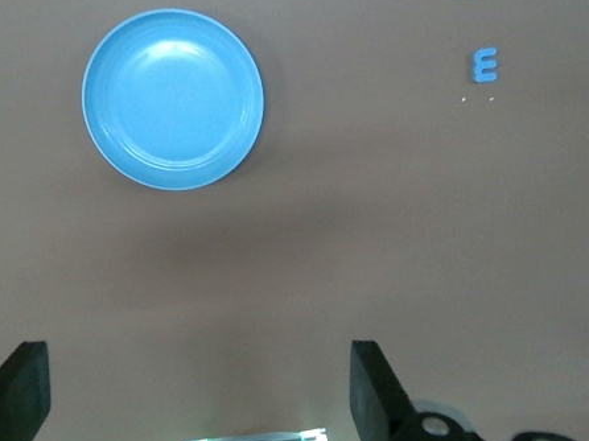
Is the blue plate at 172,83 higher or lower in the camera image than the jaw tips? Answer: higher
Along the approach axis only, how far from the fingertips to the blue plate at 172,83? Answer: 417 mm
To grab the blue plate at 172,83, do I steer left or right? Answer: left
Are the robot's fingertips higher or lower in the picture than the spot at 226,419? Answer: higher
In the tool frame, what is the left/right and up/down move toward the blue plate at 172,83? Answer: 59 mm to the left, 110 mm up
